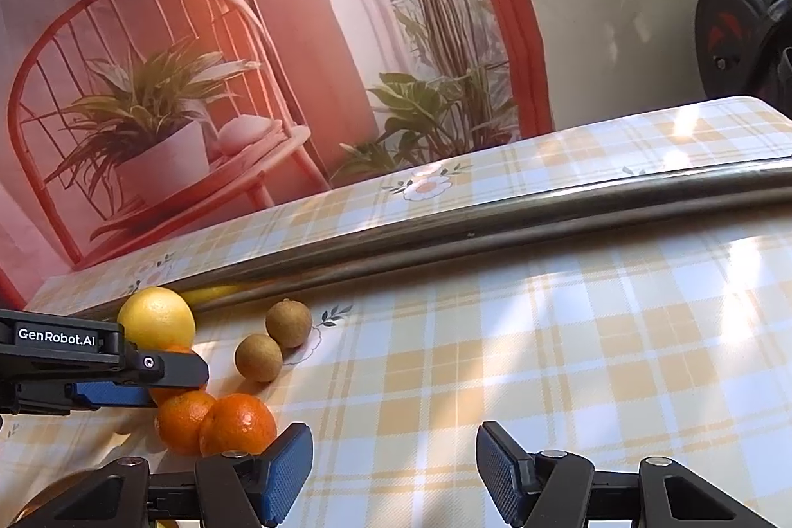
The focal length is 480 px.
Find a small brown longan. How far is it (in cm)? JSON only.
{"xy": [260, 358], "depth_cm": 25.2}
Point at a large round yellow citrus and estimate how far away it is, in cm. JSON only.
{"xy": [156, 318], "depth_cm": 27.4}
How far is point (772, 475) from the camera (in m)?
0.132
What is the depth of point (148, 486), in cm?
7.9
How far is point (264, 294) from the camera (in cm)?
30.8
